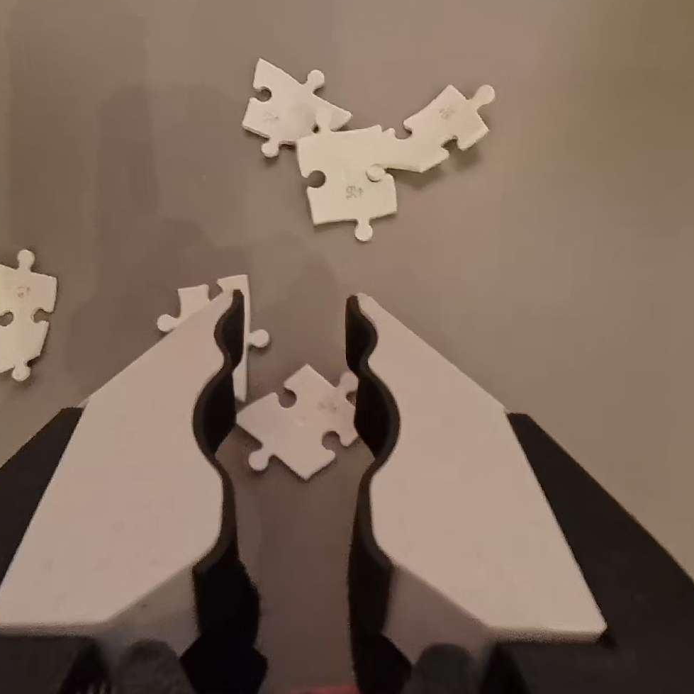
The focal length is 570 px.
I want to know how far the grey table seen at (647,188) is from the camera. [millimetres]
177 millimetres.

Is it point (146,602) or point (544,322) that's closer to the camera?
Point (146,602).

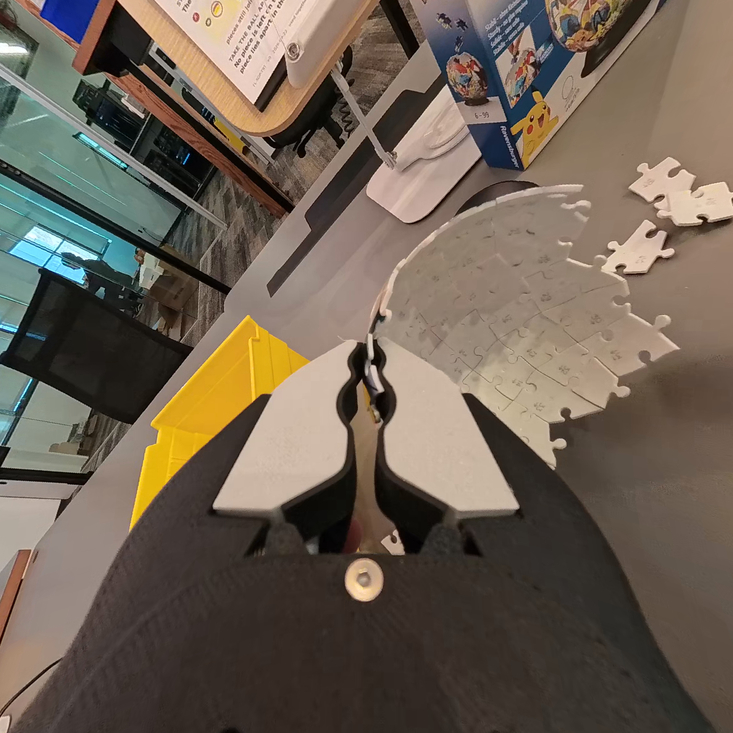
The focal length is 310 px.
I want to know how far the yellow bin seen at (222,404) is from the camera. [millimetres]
386 millimetres.

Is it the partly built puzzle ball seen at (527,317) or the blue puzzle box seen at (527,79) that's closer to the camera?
The partly built puzzle ball.

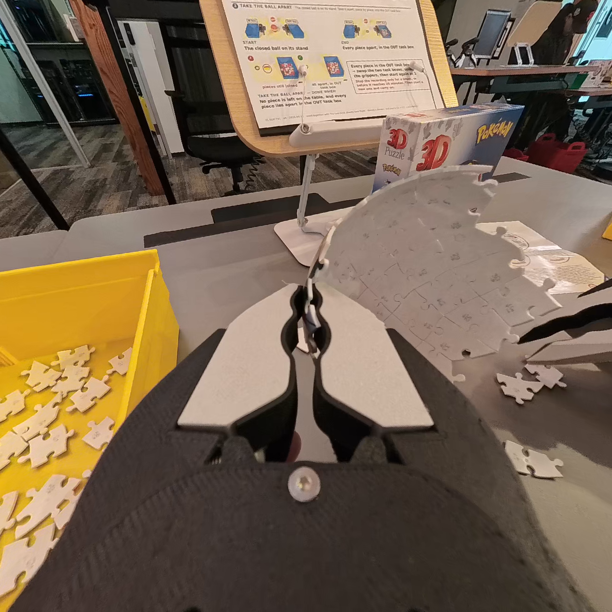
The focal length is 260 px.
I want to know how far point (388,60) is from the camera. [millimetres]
360 millimetres.

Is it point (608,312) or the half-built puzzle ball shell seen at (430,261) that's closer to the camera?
The half-built puzzle ball shell seen at (430,261).

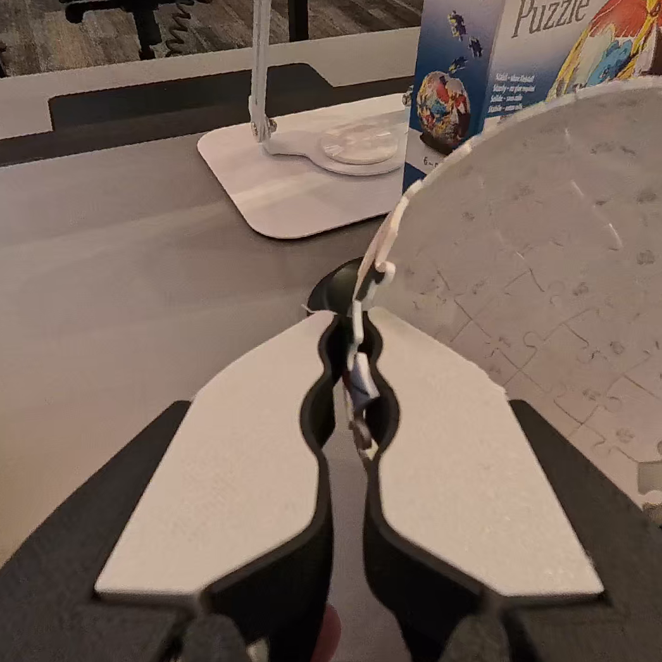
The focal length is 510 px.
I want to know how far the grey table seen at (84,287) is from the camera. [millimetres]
308 millimetres.

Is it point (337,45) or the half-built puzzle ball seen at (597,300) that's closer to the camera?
The half-built puzzle ball seen at (597,300).

